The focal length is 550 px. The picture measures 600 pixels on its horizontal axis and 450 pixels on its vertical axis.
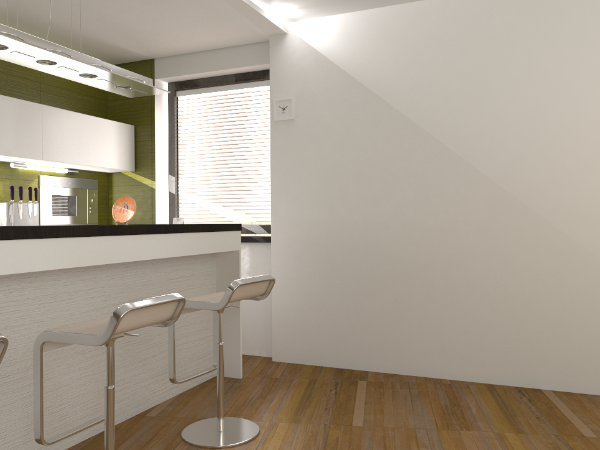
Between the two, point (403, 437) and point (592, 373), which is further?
point (592, 373)

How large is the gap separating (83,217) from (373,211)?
2671 millimetres

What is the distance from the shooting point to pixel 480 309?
12.7 feet

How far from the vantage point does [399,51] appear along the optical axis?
4087 millimetres

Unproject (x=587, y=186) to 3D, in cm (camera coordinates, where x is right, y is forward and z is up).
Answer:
(188, 361, 25)

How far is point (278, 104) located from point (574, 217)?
2339mm

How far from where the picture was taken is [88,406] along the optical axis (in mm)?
2943

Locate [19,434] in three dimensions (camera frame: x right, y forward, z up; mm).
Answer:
(-1296, 2551, -967)

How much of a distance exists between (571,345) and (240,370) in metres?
2.27

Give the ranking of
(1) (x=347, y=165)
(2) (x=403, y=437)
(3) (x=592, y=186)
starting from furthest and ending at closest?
(1) (x=347, y=165), (3) (x=592, y=186), (2) (x=403, y=437)

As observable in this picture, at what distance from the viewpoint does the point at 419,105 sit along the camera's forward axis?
13.2 ft

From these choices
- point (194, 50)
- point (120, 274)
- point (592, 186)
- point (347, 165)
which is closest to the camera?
point (120, 274)

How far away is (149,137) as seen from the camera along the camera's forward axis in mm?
5136

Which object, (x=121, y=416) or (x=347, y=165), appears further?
(x=347, y=165)

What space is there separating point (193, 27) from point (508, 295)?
3078 millimetres

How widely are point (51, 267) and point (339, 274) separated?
2.32 m

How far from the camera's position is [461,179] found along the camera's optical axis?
392 cm

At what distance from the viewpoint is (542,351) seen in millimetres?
3727

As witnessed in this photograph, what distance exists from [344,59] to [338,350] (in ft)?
7.40

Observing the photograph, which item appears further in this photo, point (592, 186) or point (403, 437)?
point (592, 186)

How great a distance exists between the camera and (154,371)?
3449 millimetres

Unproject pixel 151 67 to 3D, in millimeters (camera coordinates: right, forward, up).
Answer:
(-1386, 5120, 1470)

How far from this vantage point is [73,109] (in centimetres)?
493
